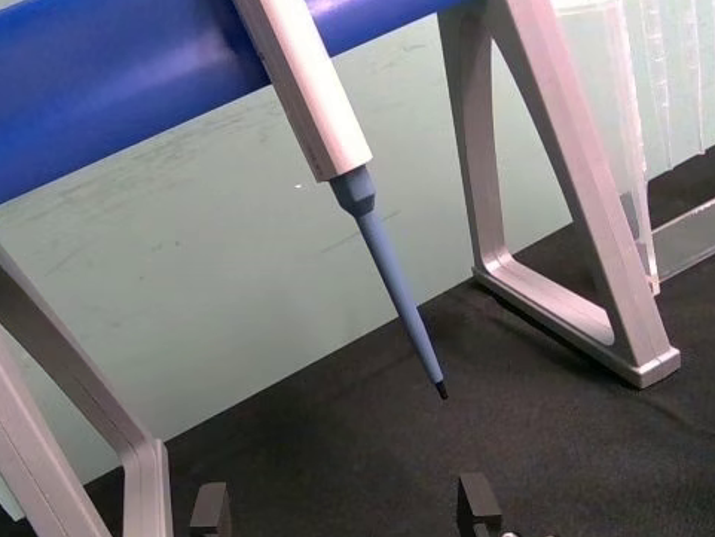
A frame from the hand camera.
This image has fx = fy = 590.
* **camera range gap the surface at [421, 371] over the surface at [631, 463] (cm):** 11.0
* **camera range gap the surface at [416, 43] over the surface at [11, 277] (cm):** 41.6
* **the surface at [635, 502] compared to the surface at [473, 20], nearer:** surface at [635, 502]
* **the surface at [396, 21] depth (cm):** 26.7
